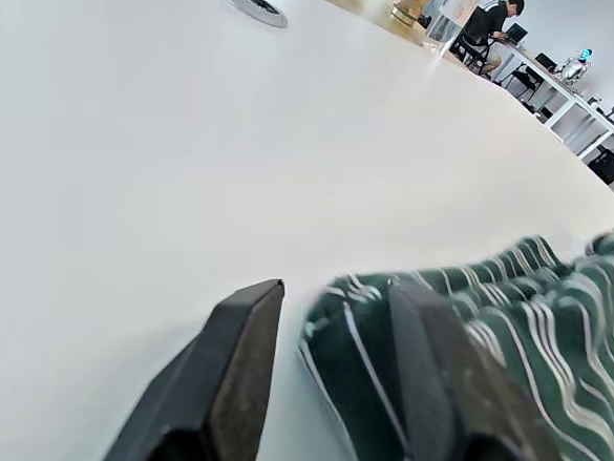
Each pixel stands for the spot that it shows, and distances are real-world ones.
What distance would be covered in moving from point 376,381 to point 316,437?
24 mm

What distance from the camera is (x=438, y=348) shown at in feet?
0.202

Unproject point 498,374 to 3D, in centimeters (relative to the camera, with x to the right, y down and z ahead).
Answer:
(3.7, 2.8, 5.7)

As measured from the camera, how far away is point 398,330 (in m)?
0.081

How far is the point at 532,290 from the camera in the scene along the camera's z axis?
7.00 inches

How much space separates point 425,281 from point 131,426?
13.1cm

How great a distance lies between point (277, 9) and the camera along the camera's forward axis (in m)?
0.329

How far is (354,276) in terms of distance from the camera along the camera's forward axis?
0.447 feet

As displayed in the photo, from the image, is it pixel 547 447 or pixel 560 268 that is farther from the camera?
pixel 560 268

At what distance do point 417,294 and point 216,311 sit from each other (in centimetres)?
5.0

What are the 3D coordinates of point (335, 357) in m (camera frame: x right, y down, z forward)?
(0.009, 0.040, 0.097)

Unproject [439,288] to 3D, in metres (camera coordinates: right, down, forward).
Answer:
(0.065, 0.028, 0.150)

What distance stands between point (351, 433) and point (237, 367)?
0.157 feet

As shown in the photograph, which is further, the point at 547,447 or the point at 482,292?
the point at 482,292

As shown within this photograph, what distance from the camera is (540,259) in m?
0.216

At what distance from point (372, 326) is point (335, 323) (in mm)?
12

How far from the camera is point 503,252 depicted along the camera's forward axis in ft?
0.698

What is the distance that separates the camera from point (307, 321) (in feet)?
0.371

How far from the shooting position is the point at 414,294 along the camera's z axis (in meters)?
0.079

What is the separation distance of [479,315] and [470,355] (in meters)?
0.092
